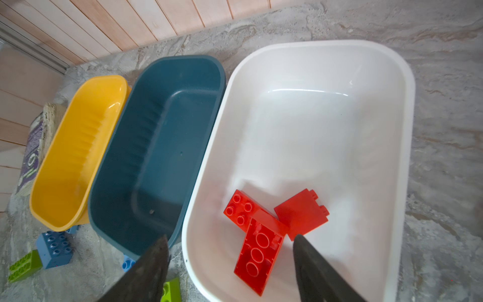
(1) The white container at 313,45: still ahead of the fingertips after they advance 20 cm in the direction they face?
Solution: no
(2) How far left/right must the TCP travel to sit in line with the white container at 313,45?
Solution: right by 8.8 cm
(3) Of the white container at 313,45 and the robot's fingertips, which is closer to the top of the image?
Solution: the white container at 313,45
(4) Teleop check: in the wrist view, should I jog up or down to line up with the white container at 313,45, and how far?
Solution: up by 9.8 cm
